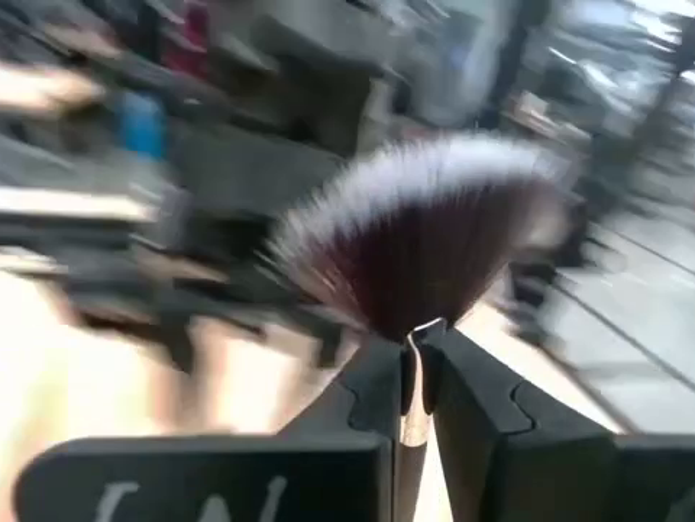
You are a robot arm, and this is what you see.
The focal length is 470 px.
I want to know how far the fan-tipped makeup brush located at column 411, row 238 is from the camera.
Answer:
about 9.8 centimeters
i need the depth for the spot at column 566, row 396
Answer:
about 44.9 centimeters
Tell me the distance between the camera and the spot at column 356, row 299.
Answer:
about 10.3 centimeters
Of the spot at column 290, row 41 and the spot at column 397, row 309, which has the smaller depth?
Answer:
the spot at column 397, row 309
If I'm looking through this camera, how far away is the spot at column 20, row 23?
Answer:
about 212.2 centimeters
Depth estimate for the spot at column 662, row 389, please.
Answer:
about 205.5 centimeters
